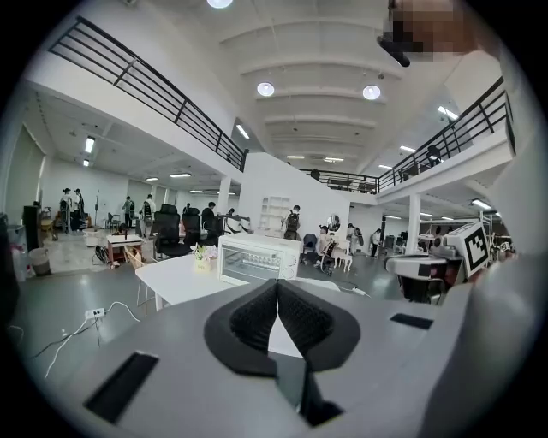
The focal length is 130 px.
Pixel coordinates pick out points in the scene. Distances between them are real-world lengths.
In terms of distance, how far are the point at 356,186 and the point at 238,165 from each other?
5367 millimetres

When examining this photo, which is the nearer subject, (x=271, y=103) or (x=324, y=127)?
(x=271, y=103)

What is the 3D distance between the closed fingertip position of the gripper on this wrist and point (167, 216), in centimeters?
258.0

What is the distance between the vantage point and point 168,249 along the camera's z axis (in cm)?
171.4

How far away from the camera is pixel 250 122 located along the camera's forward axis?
15.822 feet

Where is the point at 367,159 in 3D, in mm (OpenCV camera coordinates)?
(5061, -3190, 5752)

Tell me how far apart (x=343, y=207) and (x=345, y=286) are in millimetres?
2580

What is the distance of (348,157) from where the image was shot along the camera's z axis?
709.6cm

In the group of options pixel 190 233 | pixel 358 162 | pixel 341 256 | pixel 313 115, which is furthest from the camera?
pixel 358 162

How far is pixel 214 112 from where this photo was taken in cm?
312.8

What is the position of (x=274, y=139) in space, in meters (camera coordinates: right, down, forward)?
(0.002, -4.730, 7.076)

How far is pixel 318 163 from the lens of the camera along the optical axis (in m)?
8.349

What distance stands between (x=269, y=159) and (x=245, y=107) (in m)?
2.566

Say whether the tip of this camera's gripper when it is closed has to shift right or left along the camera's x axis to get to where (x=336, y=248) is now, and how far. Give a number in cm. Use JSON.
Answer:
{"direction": "right", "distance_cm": 185.6}

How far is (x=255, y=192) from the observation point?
448.8cm

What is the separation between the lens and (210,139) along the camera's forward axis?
3.297 metres

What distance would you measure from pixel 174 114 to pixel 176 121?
183 mm

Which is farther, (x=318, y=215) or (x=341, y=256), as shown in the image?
(x=318, y=215)

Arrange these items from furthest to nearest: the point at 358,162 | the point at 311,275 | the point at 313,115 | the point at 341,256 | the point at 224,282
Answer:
the point at 358,162 → the point at 313,115 → the point at 341,256 → the point at 311,275 → the point at 224,282

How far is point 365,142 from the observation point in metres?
5.534

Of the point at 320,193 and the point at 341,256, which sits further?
the point at 320,193

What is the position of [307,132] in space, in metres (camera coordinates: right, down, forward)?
(1.780, -4.597, 6.023)

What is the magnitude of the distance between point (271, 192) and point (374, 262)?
15.655ft

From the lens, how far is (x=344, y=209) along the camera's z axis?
3.941 metres

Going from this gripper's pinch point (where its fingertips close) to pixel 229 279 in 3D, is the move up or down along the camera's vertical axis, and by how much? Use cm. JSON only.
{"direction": "down", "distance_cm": 27.6}

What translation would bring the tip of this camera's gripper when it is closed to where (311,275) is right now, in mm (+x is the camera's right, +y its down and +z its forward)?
(825, 1258, 2609)

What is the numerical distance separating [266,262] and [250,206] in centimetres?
380.6
